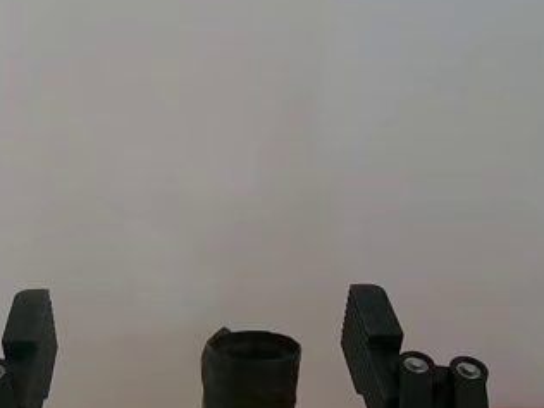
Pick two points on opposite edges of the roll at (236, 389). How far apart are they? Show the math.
True span ≈ 4.6 cm
Endpoints: (202, 389), (296, 389)
Span in the image = 296 - 202 = 94 px
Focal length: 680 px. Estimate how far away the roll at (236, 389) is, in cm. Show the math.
Depth = focal length · true span / span in the image = 680 · 4.6 / 94 = 33.3 cm
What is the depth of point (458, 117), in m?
0.448
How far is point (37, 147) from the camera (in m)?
0.408
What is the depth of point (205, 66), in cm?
41.3
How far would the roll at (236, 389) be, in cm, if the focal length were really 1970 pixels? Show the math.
Depth = focal length · true span / span in the image = 1970 · 4.6 / 94 = 96.4 cm
